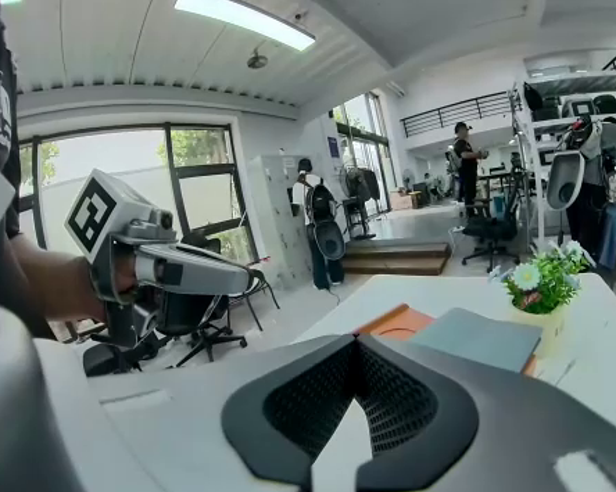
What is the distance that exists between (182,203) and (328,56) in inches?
103.44

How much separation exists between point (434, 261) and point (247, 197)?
2.75 m

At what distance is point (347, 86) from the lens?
8.691ft

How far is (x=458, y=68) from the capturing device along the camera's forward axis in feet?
13.30

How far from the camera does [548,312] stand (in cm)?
17.5

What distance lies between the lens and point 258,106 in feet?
9.66

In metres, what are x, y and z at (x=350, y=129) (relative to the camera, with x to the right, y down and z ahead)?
(0.913, -2.792, 4.519)

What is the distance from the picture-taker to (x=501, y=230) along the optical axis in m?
1.54

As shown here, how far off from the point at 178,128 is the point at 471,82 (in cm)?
753.6

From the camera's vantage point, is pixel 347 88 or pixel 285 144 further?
pixel 285 144

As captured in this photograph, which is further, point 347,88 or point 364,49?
point 347,88

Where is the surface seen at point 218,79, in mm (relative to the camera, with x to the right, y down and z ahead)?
(-1257, -2066, 2247)

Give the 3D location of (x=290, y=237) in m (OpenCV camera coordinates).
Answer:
(-0.244, -0.116, 2.980)

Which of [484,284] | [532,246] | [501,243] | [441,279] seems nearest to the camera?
[484,284]

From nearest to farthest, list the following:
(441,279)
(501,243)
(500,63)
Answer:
(441,279) → (501,243) → (500,63)

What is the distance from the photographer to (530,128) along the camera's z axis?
100.3 cm

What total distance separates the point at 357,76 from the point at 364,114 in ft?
8.57

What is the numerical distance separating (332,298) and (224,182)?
231.0 cm

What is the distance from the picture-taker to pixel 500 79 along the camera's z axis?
3.46 metres

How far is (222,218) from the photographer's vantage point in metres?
3.14

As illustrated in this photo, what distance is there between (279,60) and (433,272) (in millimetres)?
3131

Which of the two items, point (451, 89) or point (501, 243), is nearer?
point (501, 243)

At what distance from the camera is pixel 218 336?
1892 mm
